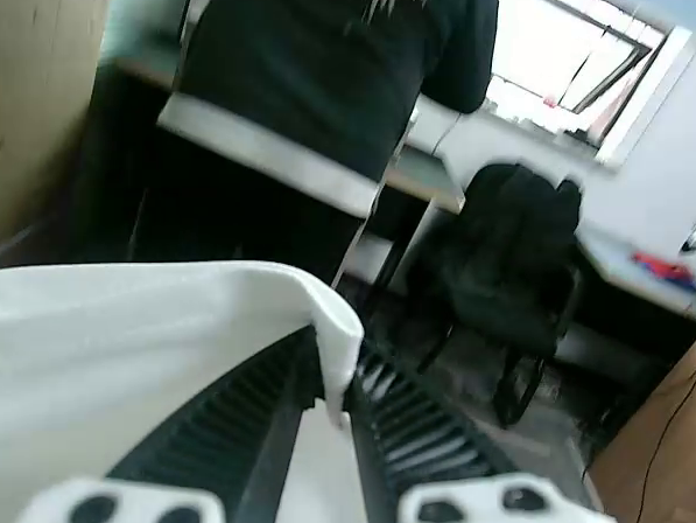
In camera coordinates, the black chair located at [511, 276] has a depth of 2.34 meters.
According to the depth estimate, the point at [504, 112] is 2.34 meters from the camera.
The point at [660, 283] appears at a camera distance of 2.15 meters.
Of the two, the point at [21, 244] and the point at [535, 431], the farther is the point at [535, 431].
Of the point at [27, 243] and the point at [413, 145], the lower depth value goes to the point at [27, 243].
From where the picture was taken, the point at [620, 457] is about 2.05 meters away.
